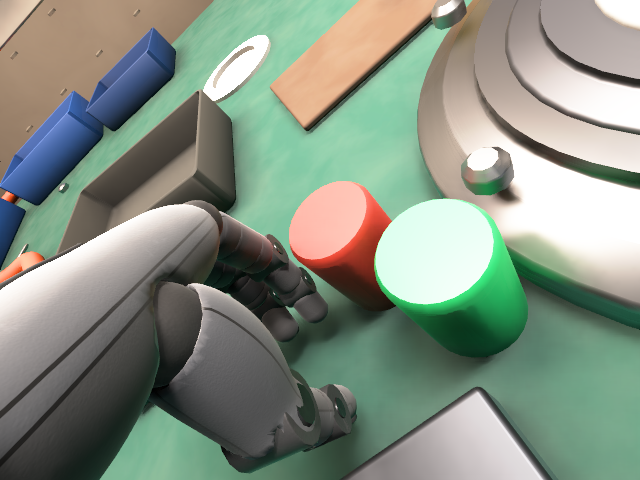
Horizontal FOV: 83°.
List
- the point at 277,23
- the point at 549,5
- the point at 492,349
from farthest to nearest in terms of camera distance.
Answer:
the point at 277,23
the point at 549,5
the point at 492,349

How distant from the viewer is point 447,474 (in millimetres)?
119

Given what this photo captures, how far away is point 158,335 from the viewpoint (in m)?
0.076

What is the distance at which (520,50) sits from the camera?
176 millimetres

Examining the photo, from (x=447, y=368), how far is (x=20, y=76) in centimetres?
241.3

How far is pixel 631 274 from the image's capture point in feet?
0.401

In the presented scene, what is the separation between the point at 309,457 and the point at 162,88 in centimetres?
71.8

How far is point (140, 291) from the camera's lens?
75 millimetres

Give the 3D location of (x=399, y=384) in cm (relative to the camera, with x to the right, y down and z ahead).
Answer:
(3.8, 6.8, 17.0)

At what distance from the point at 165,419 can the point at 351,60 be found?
12.82 inches

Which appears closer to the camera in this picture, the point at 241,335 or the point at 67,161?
the point at 241,335

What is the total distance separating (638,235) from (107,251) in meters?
0.161

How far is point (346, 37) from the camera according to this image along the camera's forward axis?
0.354m

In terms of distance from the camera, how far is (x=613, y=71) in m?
0.137

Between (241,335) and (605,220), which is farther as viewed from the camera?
(605,220)

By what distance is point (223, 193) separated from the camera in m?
0.320

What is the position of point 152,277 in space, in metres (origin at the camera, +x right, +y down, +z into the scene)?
(-0.038, 0.008, 0.081)

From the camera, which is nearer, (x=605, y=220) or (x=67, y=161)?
(x=605, y=220)

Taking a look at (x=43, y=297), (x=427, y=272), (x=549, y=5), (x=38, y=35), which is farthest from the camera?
(x=38, y=35)

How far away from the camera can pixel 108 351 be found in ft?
0.203

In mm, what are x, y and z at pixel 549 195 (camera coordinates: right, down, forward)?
(93, -18, 145)

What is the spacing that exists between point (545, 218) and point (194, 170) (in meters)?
0.254

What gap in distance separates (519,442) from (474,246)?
63mm
